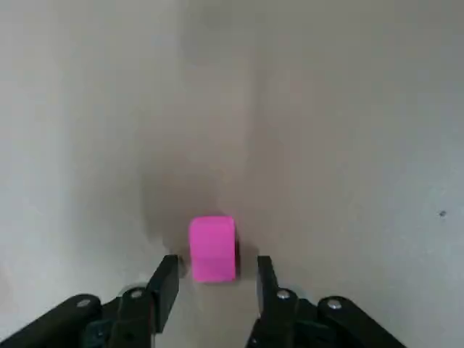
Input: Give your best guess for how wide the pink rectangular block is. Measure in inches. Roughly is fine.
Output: 1 in
